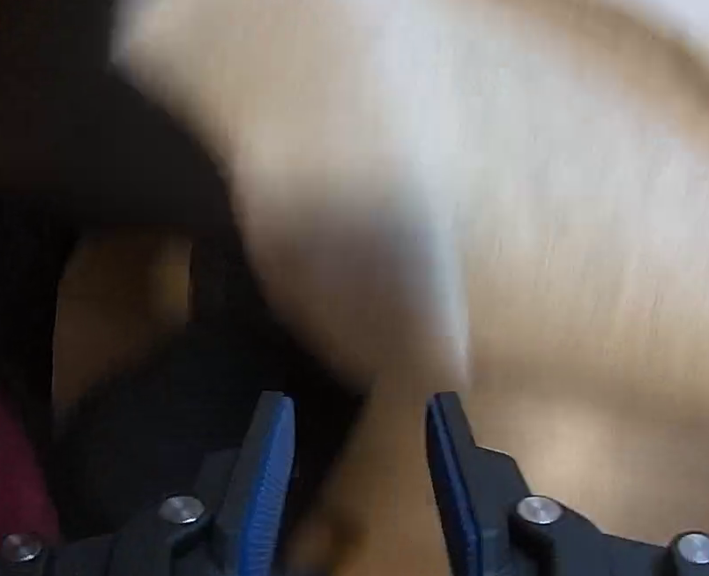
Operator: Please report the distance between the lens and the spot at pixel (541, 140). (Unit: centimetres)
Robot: 21.7 centimetres
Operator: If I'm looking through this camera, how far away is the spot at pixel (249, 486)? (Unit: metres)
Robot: 0.086 metres
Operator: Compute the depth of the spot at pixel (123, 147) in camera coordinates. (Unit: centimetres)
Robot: 27.1 centimetres
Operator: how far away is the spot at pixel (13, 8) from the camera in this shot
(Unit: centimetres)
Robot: 33.9 centimetres
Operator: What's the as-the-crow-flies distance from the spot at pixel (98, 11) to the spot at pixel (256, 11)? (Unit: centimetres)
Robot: 13.9 centimetres
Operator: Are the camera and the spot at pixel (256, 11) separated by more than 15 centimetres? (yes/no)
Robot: Yes
